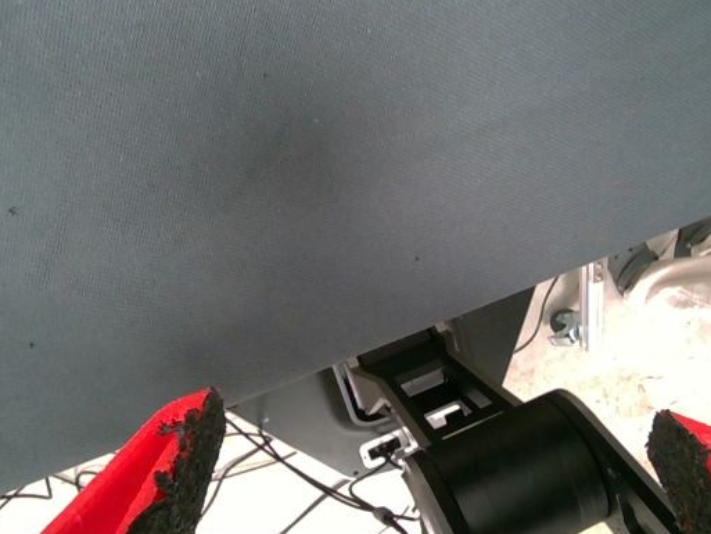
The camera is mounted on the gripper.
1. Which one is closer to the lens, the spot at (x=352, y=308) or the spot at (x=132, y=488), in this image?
spot at (x=132, y=488)
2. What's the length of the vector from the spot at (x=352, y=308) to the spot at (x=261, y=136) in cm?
5.8
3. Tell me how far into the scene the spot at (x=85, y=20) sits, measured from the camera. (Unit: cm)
12.4
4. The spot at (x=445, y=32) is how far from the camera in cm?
14.4
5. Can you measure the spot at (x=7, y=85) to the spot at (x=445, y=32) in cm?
10.5
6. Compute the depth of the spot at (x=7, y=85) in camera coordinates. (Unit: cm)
12.6
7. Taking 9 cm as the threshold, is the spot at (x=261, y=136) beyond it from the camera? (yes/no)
Yes.
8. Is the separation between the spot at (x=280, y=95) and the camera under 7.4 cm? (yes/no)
No.
